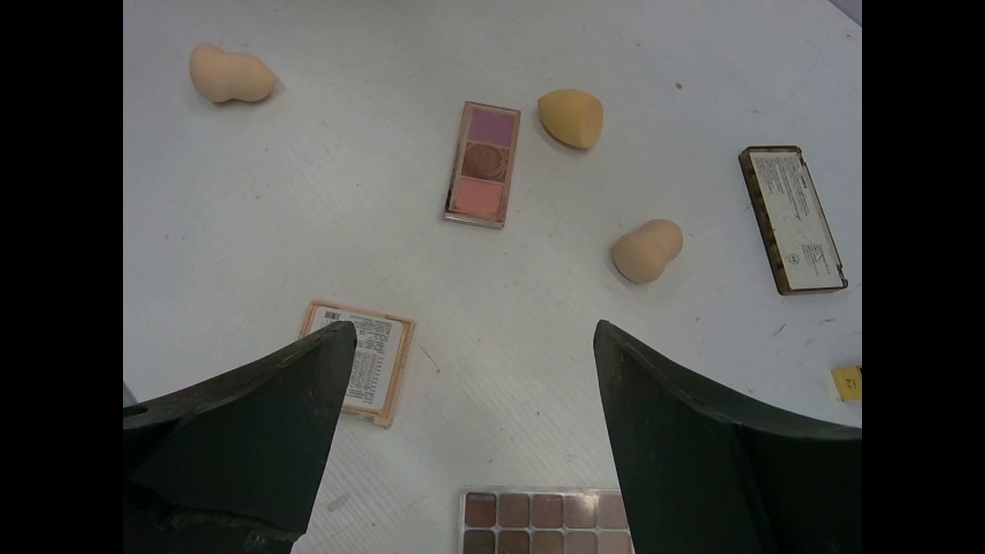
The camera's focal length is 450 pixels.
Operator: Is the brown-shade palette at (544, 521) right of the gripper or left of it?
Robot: Looks like right.
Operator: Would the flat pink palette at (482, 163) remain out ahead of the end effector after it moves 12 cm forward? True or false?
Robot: true
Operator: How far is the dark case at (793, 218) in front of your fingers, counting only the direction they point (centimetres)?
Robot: 18.8 cm along the approach axis.
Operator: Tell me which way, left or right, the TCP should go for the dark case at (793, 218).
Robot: Right, judging by the image.
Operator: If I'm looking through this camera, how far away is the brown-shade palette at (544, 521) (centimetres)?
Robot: Estimated at 27.7 cm.
